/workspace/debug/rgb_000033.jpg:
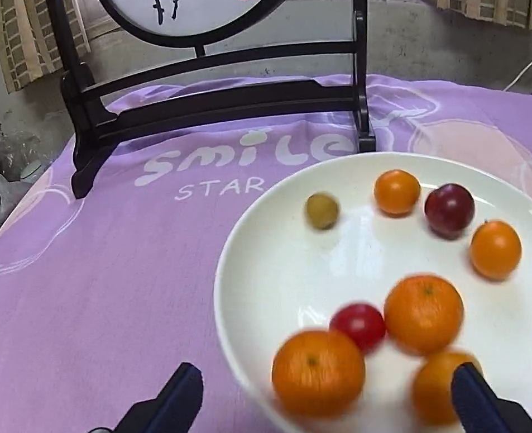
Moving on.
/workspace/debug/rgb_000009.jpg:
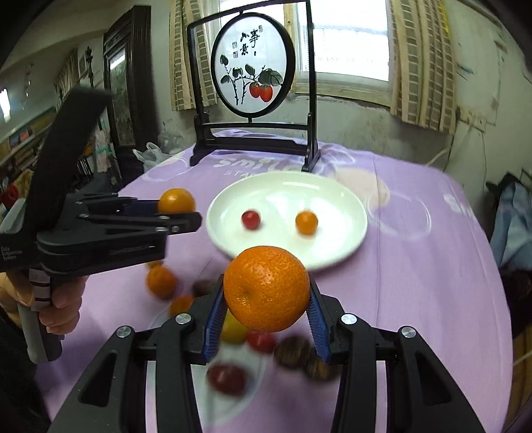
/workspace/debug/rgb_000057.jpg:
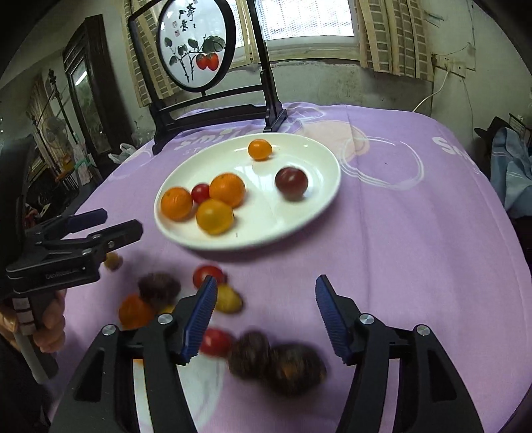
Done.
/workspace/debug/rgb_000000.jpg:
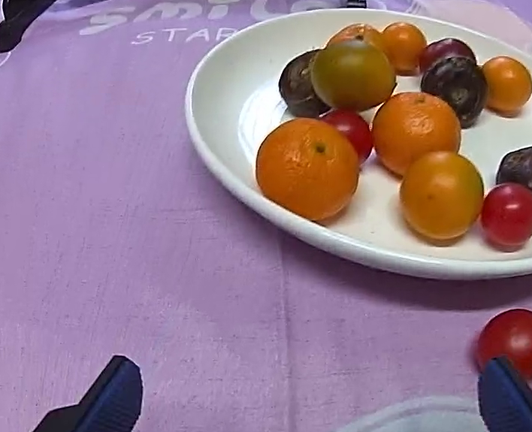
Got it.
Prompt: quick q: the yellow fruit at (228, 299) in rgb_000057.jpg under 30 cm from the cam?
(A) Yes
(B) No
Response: A

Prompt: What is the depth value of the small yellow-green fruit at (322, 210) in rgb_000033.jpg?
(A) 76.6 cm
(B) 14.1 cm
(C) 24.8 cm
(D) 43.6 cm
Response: C

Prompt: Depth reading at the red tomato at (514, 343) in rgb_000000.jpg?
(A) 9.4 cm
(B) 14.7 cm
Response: B

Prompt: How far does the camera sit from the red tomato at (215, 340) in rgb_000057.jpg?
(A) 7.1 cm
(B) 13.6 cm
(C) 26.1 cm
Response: B

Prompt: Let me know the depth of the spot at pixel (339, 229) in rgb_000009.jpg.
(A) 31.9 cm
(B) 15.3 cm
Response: A

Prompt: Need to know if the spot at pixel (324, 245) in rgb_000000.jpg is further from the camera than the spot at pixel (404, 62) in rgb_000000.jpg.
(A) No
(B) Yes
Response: A

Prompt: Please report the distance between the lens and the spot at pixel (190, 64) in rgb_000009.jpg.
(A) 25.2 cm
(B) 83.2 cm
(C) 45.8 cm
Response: C

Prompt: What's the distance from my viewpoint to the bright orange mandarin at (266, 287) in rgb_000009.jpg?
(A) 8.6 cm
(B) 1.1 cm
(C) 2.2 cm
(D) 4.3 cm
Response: A

